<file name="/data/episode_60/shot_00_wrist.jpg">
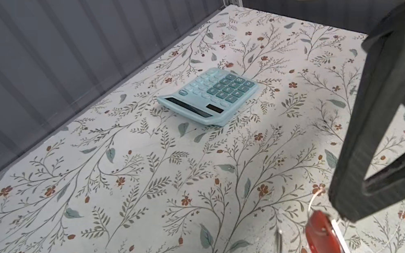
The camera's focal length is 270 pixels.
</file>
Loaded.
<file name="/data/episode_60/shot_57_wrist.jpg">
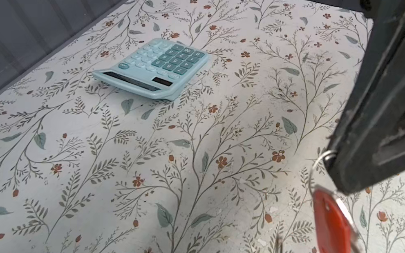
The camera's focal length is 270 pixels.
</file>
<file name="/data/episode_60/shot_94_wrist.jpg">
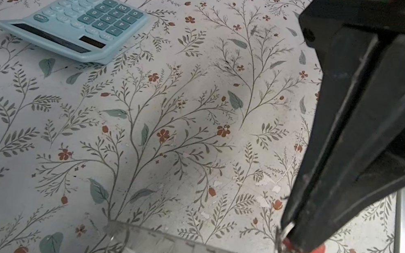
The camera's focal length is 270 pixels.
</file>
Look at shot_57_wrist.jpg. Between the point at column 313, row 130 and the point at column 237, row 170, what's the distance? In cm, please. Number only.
12.0

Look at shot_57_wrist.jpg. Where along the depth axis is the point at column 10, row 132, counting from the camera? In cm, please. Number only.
48.2

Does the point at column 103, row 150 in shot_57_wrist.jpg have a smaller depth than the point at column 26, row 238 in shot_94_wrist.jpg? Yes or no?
no

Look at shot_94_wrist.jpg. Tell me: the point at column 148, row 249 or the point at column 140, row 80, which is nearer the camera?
point at column 148, row 249

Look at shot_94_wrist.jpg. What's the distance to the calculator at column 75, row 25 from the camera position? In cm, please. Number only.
43.5

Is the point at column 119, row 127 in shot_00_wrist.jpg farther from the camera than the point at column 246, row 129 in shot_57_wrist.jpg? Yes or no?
yes

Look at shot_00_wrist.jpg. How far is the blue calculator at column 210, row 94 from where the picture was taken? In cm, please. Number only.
49.7

